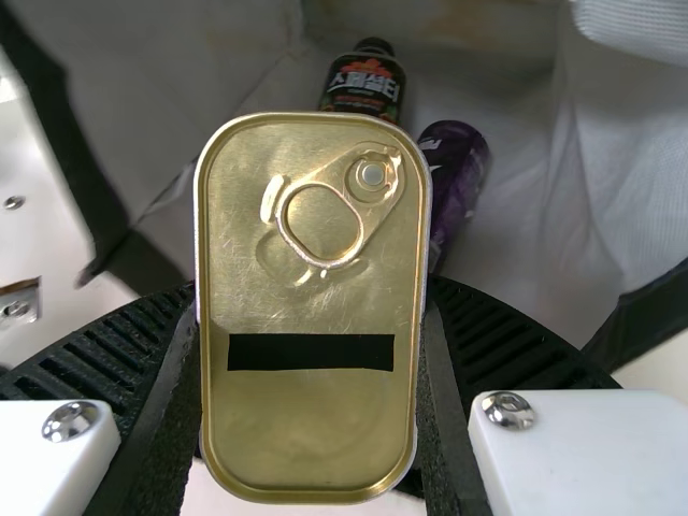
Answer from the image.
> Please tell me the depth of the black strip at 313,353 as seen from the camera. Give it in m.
~0.100 metres
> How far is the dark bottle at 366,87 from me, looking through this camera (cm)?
~31.3 centimetres
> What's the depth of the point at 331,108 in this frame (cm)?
~30.8 centimetres
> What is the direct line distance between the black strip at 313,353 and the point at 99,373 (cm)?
~4.4 centimetres
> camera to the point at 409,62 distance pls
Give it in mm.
~405 millimetres
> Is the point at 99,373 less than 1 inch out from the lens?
no
